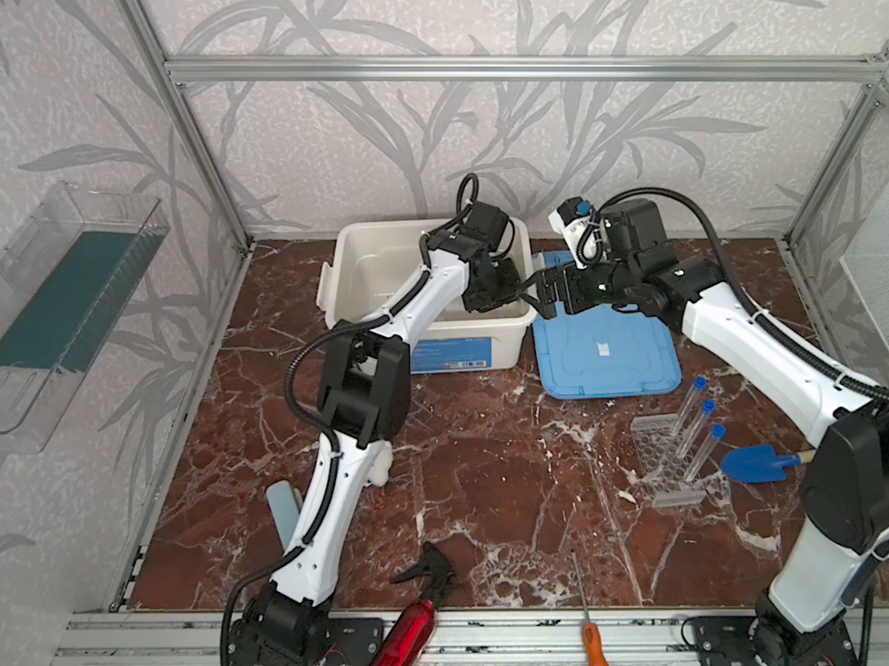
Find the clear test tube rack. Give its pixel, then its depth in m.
(660, 468), 0.915 m
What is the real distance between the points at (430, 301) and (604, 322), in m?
0.47
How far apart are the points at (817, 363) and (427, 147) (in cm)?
80.5
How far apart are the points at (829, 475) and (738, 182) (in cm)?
82.4
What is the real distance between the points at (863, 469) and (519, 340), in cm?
56.4
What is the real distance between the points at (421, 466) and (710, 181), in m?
0.80
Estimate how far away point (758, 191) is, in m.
1.20
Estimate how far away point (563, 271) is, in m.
0.75
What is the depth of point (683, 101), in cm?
104.6
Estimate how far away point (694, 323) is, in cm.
60.1
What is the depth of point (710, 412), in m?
0.81
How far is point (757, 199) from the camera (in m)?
1.22
